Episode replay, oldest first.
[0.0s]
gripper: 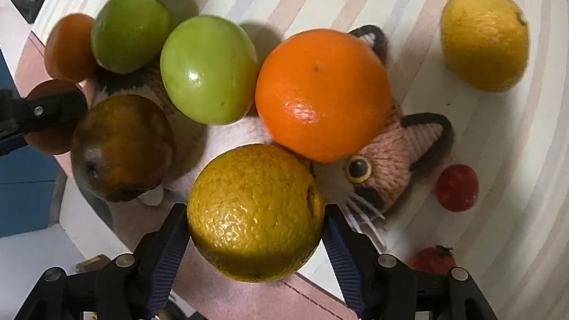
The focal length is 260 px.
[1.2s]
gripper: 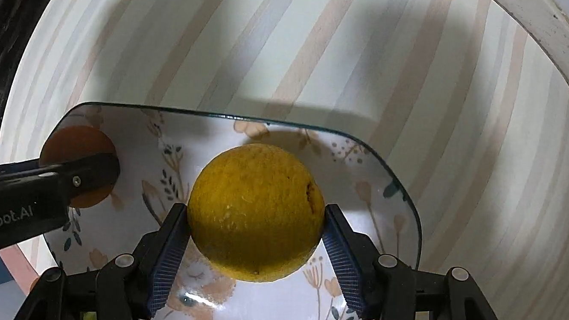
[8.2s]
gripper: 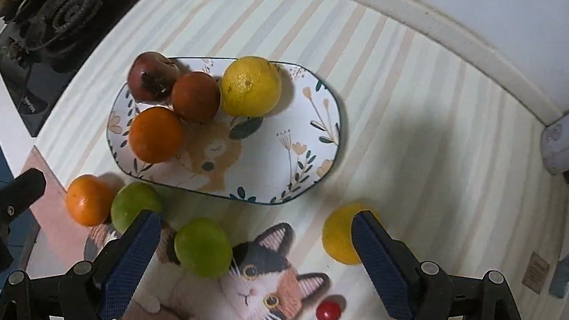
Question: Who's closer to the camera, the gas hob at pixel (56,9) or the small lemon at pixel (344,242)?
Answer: Pretty sure it's the small lemon.

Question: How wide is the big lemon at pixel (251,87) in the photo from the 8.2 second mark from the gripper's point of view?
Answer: It's about 6.2 cm across.

